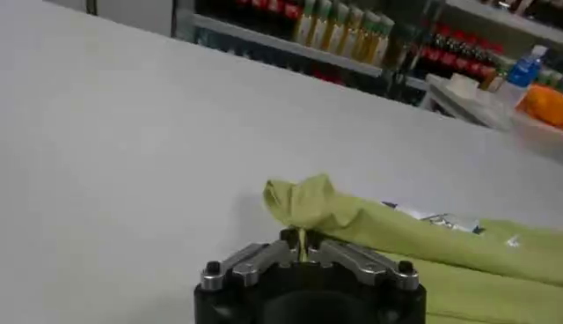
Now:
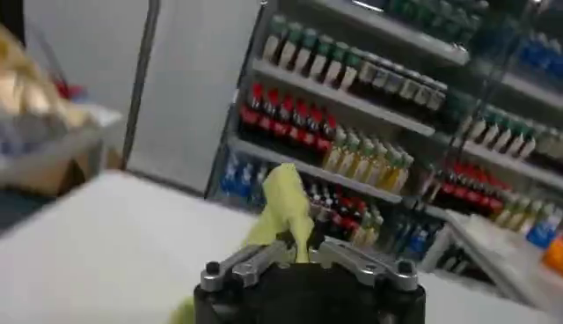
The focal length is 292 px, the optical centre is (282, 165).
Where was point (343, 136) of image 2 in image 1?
[313, 0]
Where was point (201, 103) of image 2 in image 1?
out of view
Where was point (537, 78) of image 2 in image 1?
out of view
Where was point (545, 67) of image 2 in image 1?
out of view
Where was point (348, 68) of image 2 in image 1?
out of view
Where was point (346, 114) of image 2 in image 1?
out of view
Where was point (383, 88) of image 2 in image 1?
out of view
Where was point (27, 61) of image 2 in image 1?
out of view
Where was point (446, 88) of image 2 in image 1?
out of view
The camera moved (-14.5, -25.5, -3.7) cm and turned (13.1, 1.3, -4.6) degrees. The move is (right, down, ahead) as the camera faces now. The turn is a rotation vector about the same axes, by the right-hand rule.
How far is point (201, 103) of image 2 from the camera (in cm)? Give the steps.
Match in image 1: out of view, so can't triangulate
Depth by eye ≈ 186.8 cm
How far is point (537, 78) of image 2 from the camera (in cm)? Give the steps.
Match in image 1: out of view, so can't triangulate
Depth by eye ≈ 136.8 cm
